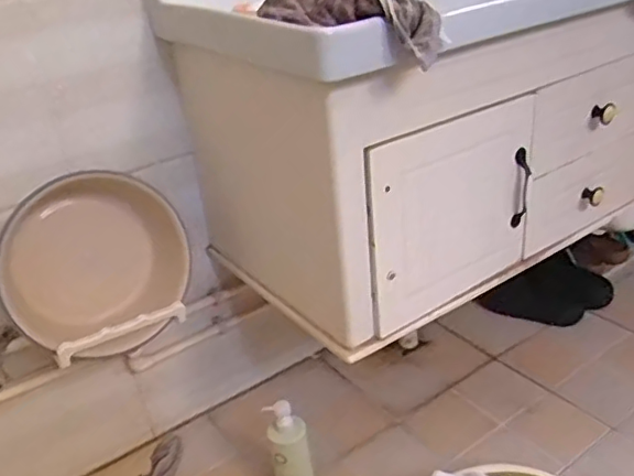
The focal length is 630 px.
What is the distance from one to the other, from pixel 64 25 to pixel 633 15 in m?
0.910

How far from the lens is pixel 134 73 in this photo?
3.518 feet

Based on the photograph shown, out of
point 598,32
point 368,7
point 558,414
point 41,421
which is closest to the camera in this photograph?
point 368,7

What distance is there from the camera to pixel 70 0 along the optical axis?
3.119ft

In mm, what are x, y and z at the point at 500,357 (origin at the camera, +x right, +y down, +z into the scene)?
(429, 280, 1467)

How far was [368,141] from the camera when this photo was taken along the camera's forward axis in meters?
0.814

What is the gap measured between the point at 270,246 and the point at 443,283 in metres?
0.320

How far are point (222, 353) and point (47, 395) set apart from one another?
1.160ft

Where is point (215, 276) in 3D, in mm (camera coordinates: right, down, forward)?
(-209, 79, 1310)

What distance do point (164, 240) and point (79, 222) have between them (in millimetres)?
245

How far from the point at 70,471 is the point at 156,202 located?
0.623 meters

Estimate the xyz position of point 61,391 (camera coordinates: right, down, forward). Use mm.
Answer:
(-496, 299, 1227)

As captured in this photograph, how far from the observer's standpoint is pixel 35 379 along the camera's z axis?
1136 mm

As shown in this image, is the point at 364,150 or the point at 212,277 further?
the point at 212,277

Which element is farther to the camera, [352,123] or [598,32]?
[598,32]

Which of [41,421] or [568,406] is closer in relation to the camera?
[41,421]

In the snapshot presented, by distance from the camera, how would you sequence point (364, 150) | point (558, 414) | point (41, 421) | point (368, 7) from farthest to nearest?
point (558, 414)
point (41, 421)
point (364, 150)
point (368, 7)

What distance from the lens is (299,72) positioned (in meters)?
0.772

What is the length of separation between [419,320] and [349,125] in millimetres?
357

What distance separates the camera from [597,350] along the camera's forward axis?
146.0 cm

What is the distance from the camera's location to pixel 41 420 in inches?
47.75

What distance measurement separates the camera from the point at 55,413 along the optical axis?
1.233 m

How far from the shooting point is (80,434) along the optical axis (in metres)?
1.277
